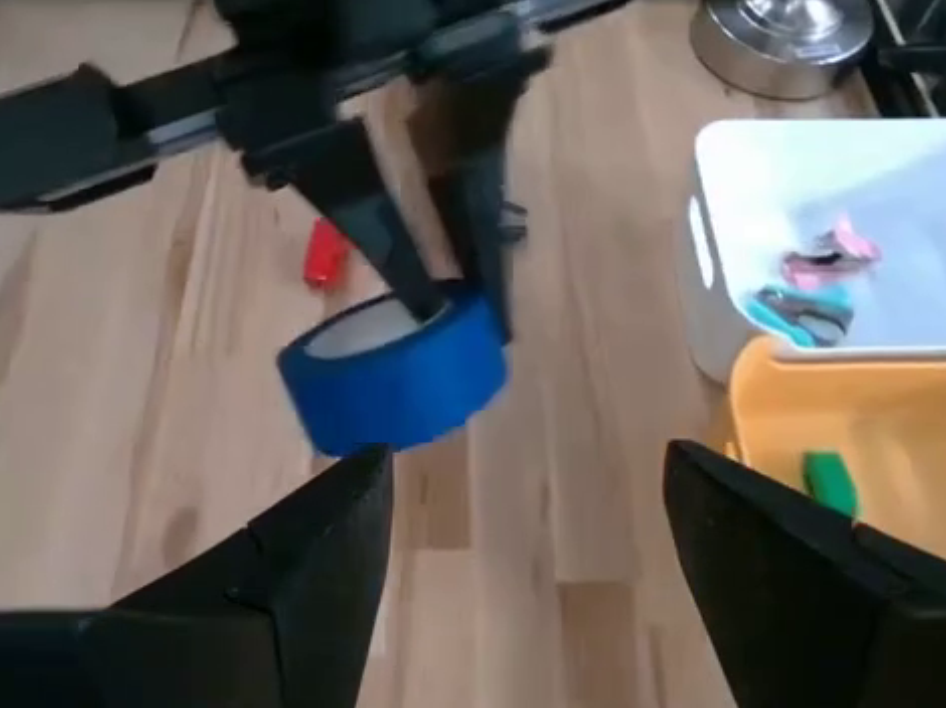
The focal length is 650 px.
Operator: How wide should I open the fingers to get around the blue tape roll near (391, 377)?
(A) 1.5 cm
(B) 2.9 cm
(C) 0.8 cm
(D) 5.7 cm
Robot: D
